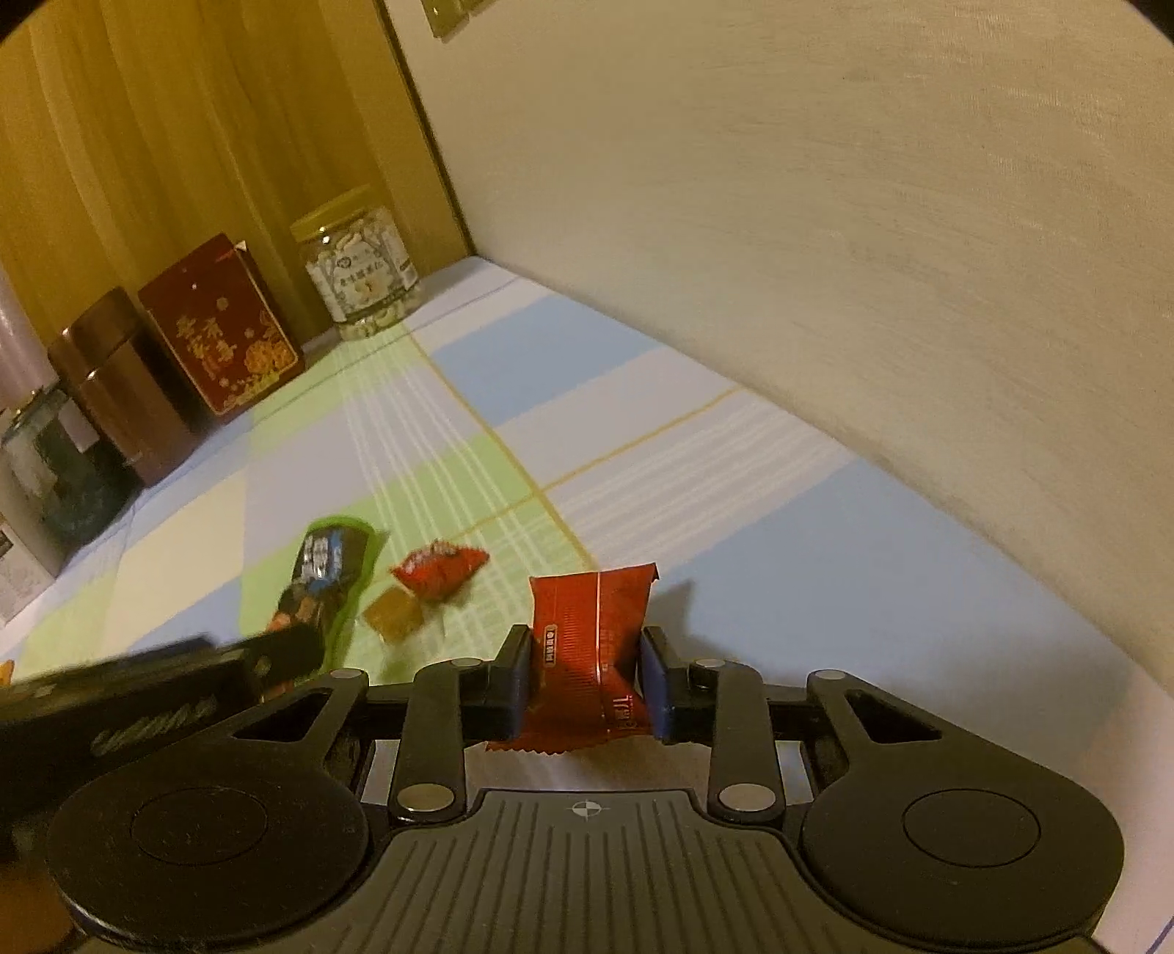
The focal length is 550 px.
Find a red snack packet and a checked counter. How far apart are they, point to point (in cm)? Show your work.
Red snack packet: at (591, 645), depth ≈ 13.2 cm
Checked counter: at (770, 527), depth ≈ 20.2 cm
Gap in the image plane ≈ 7.5 cm
Depth gap = 20.2 - 13.2 = 7.0 cm
Straight-line distance = sqrt(gap in the image plane^2 + depth gap^2) = sqrt(7.5^2 + 7.0^2) = 10.3 cm
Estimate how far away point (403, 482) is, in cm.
29.4
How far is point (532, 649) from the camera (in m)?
0.132
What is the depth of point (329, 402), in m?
0.408
